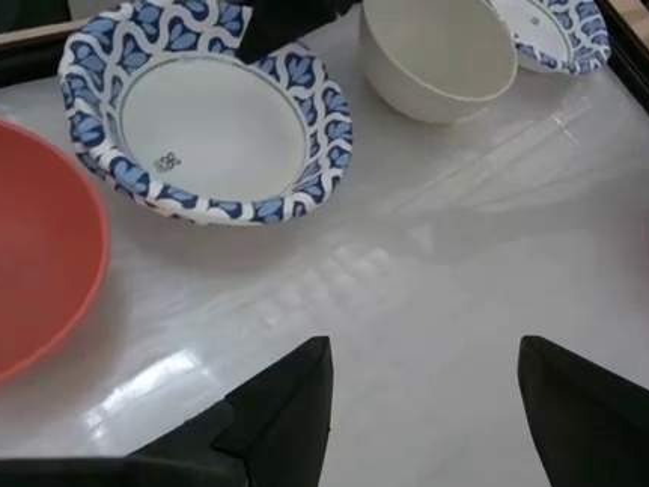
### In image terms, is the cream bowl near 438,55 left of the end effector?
no

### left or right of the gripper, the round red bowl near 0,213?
left

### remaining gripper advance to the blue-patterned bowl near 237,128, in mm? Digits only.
289

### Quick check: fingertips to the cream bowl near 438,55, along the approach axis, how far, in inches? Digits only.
16.9

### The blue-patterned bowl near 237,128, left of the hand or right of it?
left

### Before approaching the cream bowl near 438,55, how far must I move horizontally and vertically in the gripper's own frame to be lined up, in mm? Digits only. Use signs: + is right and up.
46, 98

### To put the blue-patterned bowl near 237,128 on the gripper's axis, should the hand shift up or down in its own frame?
up

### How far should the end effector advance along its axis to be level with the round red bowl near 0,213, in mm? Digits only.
186

